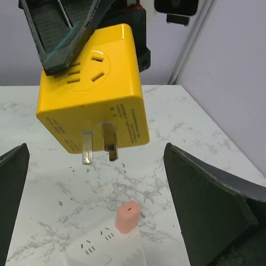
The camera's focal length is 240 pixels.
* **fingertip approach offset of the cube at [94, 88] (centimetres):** 1.5
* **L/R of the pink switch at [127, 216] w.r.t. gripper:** right
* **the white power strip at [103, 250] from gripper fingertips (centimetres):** 31.3
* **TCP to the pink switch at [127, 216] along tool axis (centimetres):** 5.7
